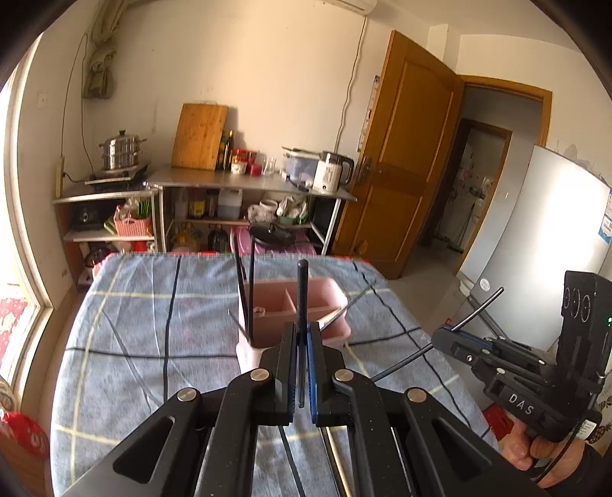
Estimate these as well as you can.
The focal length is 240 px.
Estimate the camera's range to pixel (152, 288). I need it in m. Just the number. 0.437
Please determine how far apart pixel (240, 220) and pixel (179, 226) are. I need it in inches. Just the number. 17.0
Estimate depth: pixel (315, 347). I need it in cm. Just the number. 9.7
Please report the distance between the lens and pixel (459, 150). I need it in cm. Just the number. 237.8
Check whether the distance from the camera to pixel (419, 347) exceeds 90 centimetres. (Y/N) N.
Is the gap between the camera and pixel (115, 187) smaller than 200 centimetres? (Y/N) Y.
